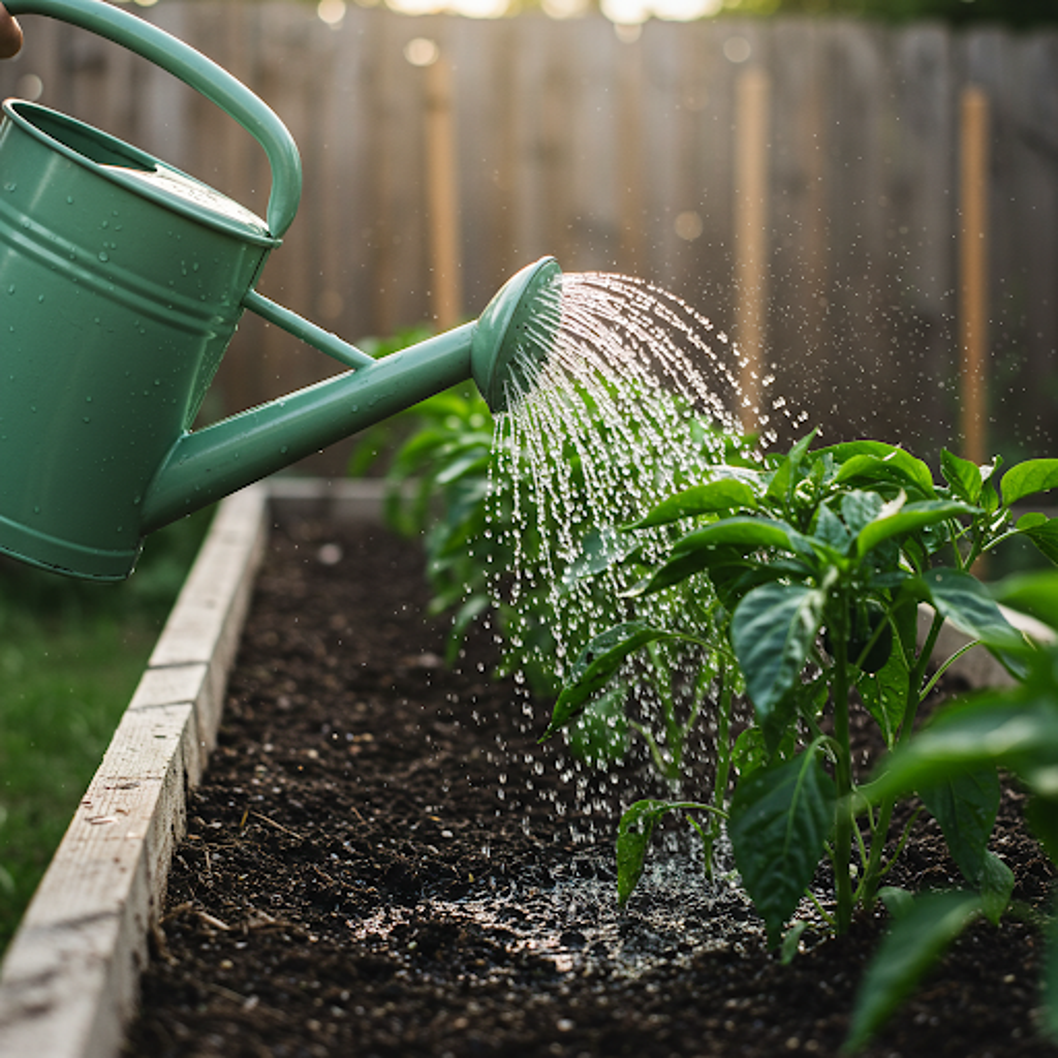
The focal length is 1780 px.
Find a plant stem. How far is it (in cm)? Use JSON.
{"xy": [842, 775], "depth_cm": 119.2}
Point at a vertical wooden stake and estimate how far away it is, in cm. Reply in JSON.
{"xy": [972, 271], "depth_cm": 333.8}
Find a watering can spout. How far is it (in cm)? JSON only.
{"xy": [362, 399], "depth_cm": 130.7}
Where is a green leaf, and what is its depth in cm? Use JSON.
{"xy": [782, 833], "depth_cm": 110.8}
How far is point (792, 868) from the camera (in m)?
1.095
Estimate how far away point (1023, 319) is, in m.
3.644
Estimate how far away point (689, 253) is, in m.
3.497
